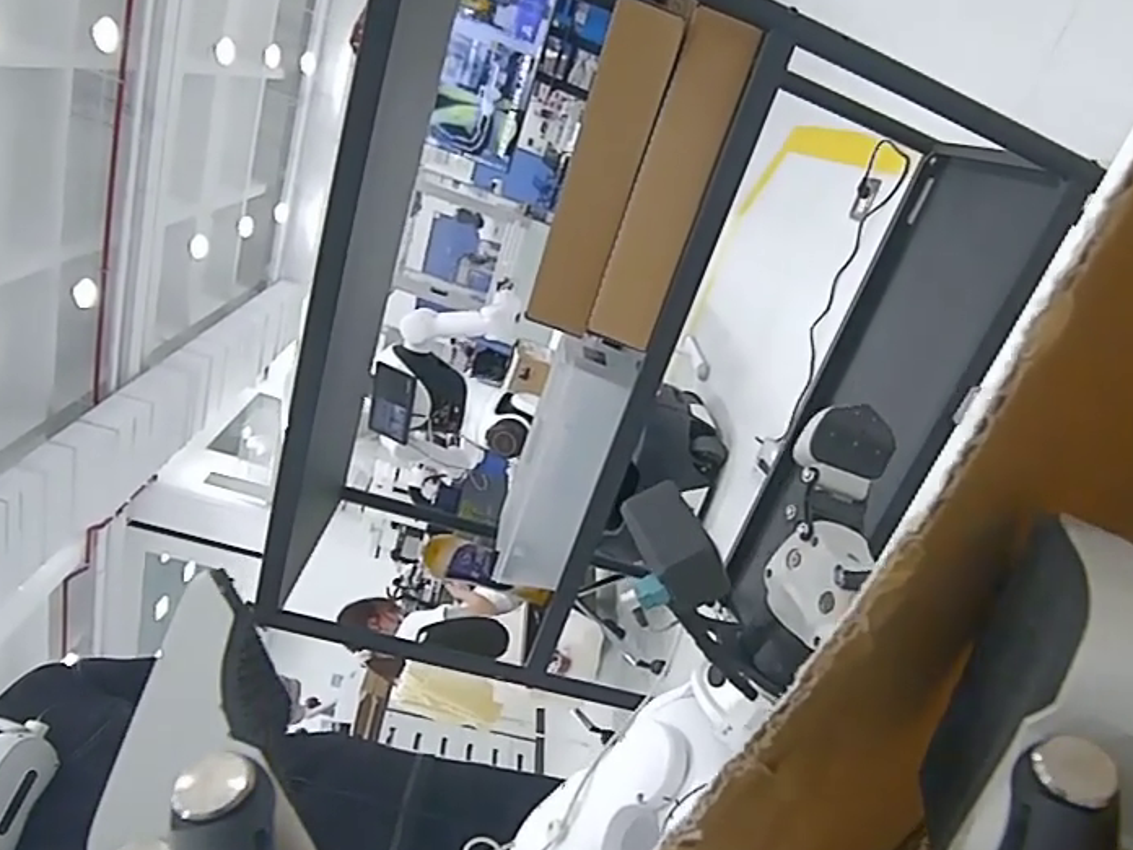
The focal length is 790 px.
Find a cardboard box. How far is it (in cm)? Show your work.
Location: (638, 57)
Opposite edges: (557, 327), (654, 6)
Span in the image = sqrt((654 - 557)^2 + (327 - 6)^2) = 335 px
Real span: about 30.3 cm
Distance = focal length * real span / span in the image = 790 * 30.3 / 335 = 71.5 cm
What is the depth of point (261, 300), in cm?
553.3
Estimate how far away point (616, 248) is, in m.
0.749
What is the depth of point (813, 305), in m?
2.095
